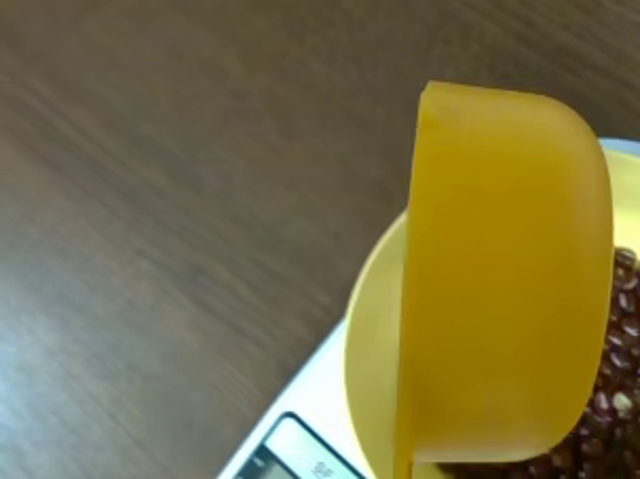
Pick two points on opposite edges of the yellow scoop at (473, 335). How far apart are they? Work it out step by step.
Actual size ≈ 3.1 cm
Opposite edges: (399, 323), (599, 357)
Size in pixels = √((599 - 399)² + (357 - 323)²) = 203 px
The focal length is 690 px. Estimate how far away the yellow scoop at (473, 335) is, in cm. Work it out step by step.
Distance from the camera = focal length × actual size / size in pixels = 690 × 3.1 / 203 = 10.5 cm
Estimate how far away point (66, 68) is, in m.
0.34
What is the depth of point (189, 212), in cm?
31.0
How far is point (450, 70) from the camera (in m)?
0.30
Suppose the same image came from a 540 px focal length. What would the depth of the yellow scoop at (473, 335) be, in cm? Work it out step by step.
Distance from the camera = focal length × actual size / size in pixels = 540 × 3.1 / 203 = 8.2 cm
